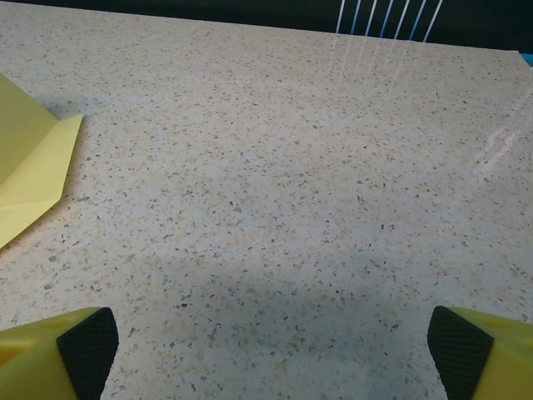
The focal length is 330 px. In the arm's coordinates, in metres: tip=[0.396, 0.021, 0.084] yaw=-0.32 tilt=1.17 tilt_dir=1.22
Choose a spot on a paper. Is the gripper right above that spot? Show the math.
Paper: pixel (37, 142)
Spot straight below the gripper: (261, 384)
Gap right in the picture ≈ -0.167 m
Gap up in the picture ≈ 0.154 m
Picture right, in the arm's axes = (cos(yaw), sin(yaw)) = (cos(-0.32), sin(-0.32)) = (0.949, -0.315)
Picture up, in the arm's axes = (-sin(yaw), cos(yaw)) = (0.315, 0.949)
Move = gap right * picture right + gap up * picture up = -0.167 * (0.949, -0.315) + 0.154 * (0.315, 0.949) = (-0.110, 0.199) m
Goal = tip + move = (0.396, 0.021) + (-0.110, 0.199) = (0.286, 0.220) m
Distance to move = sqrt((-0.110)^2 + 0.199^2) = 0.227 m
Lined up (within 0.02 m)? 0.227 >= 0.02, so no
